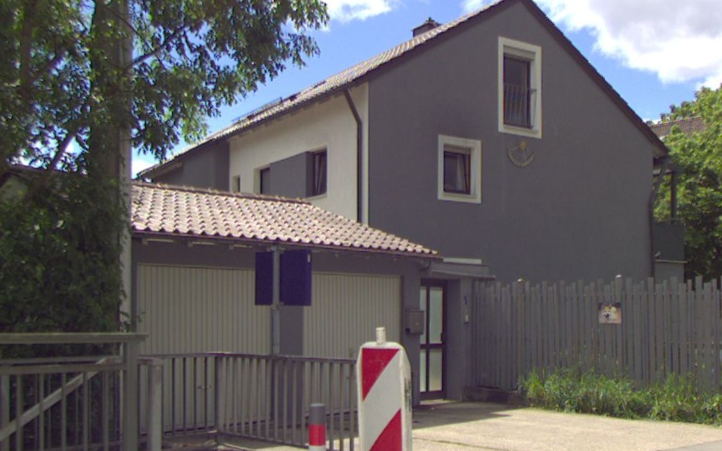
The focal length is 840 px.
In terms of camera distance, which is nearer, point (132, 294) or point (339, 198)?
point (132, 294)

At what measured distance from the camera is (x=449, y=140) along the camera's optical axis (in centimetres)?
1893

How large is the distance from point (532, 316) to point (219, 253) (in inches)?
227

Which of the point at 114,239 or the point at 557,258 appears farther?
the point at 557,258

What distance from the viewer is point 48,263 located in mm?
7413

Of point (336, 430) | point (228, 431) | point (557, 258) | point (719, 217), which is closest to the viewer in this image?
point (336, 430)

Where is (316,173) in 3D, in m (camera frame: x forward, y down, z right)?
(19.69, -1.16, -1.05)

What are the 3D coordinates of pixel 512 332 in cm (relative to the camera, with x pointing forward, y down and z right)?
(1445, 179, 261)

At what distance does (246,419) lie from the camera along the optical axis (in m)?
8.00

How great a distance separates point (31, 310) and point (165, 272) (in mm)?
3501

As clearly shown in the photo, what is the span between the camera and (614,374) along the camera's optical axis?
13.0 meters

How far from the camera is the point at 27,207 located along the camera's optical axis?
26.7 ft

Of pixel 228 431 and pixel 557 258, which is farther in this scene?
pixel 557 258

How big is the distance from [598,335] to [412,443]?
506 cm

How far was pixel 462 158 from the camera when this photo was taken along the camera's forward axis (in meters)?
19.5

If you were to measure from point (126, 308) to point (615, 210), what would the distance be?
14629mm

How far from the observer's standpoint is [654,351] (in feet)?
41.3

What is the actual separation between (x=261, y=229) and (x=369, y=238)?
2056mm

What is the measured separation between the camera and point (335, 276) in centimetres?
1292

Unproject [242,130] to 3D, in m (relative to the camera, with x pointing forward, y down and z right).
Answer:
(22.05, -2.37, -3.10)

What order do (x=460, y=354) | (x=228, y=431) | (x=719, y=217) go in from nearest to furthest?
1. (x=228, y=431)
2. (x=460, y=354)
3. (x=719, y=217)

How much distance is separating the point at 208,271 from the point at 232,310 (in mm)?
646

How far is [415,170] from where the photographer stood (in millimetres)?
18079
